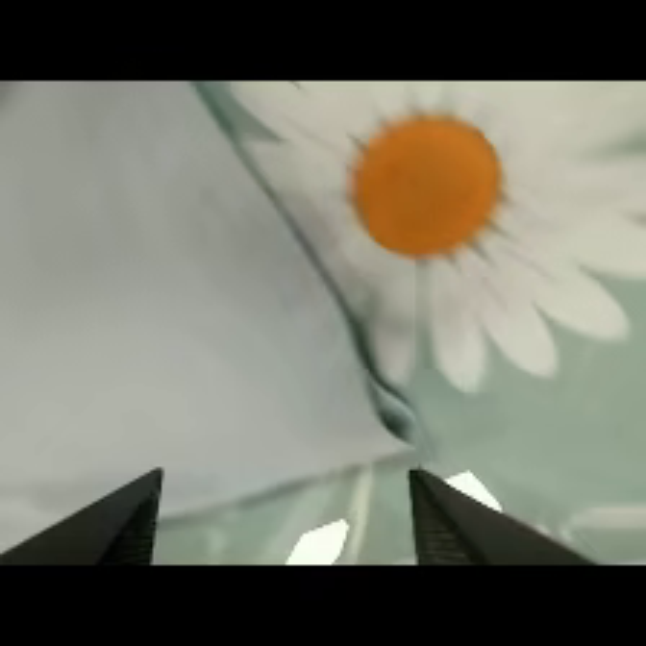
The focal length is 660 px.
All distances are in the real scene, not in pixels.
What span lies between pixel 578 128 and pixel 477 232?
0.040m

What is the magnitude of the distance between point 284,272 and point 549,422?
108mm

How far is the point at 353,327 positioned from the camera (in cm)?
24.3

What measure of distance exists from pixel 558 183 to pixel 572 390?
0.072 meters

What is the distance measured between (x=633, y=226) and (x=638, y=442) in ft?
0.251

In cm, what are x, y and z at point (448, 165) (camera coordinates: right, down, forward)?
(5.0, -5.8, 19.8)

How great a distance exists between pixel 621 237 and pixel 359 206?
0.078 m

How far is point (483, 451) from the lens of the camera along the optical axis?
0.251m

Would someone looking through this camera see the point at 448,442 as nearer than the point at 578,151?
No

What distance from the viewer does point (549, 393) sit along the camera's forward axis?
0.226 m

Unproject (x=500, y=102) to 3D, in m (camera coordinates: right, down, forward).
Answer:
(0.061, -0.071, 0.183)

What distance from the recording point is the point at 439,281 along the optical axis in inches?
8.66

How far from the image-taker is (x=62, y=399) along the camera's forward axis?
0.324 metres

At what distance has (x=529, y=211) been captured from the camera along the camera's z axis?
0.645 ft

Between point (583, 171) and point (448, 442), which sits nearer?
point (583, 171)

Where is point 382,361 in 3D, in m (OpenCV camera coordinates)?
(0.038, 0.001, 0.246)

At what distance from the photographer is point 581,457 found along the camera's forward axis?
234 millimetres

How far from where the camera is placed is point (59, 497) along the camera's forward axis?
14.45 inches

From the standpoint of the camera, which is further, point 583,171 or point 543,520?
point 543,520

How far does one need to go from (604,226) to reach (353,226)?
75 mm

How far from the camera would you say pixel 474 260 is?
0.212m
